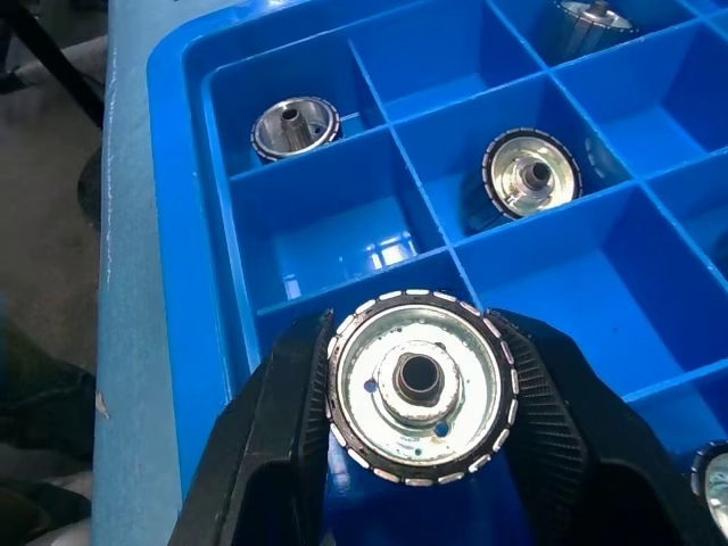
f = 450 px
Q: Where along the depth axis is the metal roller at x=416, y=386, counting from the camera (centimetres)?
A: About 8 cm.
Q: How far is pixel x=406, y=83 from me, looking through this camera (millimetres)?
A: Around 194 mm.
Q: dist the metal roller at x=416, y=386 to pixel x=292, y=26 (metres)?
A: Estimated: 0.14 m.
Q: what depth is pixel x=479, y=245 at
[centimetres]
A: About 13 cm.
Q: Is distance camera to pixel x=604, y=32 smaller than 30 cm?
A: yes
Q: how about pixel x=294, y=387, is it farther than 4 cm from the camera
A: yes
